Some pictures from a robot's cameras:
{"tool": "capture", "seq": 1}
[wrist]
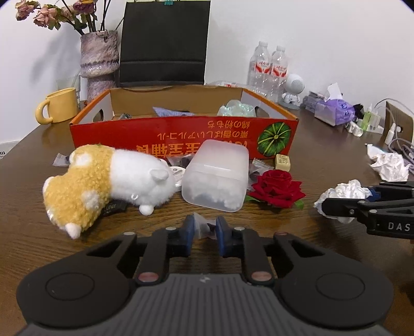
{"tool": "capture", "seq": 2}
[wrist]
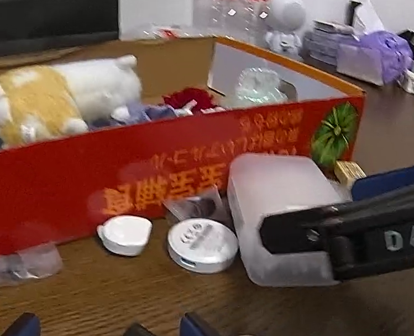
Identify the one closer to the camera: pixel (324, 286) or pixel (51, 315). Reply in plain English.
It's pixel (51, 315).
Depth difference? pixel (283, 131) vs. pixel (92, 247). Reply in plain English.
61 mm more distance.
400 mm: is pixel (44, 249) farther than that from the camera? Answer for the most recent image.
nope
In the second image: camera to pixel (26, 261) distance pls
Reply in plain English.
The depth is 206 mm.
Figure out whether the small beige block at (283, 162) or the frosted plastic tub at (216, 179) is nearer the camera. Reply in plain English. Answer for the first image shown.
The frosted plastic tub is nearer.
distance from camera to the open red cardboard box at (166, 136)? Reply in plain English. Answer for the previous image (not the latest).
That's 239 mm.
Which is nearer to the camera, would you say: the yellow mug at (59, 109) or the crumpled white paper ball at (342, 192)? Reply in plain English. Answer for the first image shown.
It's the crumpled white paper ball.
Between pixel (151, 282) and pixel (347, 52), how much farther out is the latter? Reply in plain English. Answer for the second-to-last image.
510 mm farther.
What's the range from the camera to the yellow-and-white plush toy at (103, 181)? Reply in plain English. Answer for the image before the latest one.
It's roughly 161 mm from the lens.
